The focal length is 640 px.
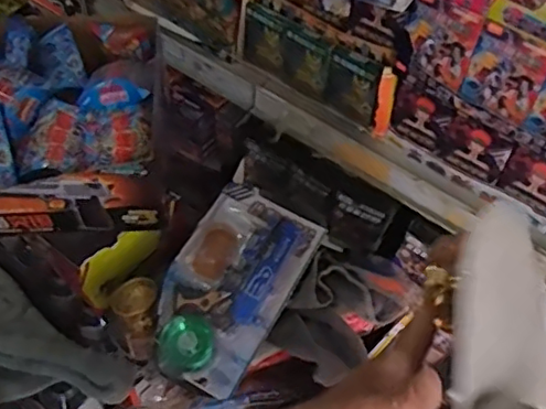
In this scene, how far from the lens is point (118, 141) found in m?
0.67

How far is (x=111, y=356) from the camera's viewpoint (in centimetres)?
75.7

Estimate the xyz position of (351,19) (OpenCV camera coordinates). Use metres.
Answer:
(0.087, -0.206, 0.731)

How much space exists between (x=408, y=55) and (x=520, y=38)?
0.406 feet

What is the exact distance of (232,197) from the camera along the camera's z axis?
75.2cm

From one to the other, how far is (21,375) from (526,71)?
638mm

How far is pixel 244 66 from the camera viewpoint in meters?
0.88

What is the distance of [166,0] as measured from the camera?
910mm

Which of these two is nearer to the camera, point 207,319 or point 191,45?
point 207,319

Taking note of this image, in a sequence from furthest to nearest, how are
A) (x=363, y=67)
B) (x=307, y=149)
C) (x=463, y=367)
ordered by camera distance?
1. (x=307, y=149)
2. (x=363, y=67)
3. (x=463, y=367)

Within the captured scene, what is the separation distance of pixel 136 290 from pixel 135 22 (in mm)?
317

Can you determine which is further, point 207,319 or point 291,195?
point 291,195

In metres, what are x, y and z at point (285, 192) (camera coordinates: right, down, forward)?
(0.016, -0.016, 0.911)

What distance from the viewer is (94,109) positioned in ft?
2.21

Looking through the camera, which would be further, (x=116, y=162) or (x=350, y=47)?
(x=350, y=47)

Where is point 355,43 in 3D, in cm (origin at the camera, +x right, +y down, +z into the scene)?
(9.4, -18.3, 74.7)

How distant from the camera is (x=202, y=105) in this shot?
0.91 m

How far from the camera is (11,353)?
74.3 centimetres

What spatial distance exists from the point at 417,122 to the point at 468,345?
0.50 m

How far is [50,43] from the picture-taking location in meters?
0.75

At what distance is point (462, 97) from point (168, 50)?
414 mm

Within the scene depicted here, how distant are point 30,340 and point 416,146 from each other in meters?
0.52

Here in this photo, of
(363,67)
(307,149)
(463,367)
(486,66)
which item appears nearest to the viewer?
(463,367)
